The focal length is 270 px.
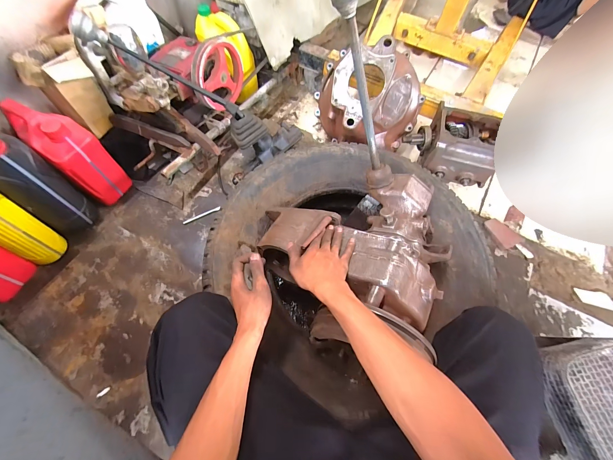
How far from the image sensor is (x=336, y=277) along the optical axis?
433 mm

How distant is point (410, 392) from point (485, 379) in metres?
0.205

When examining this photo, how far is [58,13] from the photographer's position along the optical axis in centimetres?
68.1

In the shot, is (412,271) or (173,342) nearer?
(173,342)

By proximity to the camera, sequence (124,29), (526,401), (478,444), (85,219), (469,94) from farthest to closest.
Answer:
(469,94)
(85,219)
(124,29)
(526,401)
(478,444)

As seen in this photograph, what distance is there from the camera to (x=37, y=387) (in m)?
0.460

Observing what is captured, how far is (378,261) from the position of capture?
49.7cm

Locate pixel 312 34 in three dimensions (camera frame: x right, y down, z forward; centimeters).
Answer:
(2.4, -72.7, 100.3)

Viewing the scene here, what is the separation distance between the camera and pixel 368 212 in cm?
72.3

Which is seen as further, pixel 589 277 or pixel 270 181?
pixel 589 277

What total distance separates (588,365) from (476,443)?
371mm

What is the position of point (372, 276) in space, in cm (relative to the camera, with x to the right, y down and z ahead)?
(11.7, 8.2, 48.2)

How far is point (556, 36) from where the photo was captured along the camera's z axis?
121.7 centimetres

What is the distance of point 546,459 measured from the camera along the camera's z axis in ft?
2.099

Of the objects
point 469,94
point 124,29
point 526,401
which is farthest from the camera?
point 469,94

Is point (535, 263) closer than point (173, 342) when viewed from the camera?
No

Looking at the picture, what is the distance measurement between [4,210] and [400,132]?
3.557 feet

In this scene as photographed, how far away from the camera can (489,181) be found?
99.8 centimetres

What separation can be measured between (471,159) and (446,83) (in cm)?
73.5

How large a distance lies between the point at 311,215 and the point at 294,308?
300 mm

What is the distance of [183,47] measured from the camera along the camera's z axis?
2.621ft

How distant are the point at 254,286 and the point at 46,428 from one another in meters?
0.338

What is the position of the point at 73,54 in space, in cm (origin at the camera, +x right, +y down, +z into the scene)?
(-56.3, -42.3, 65.2)
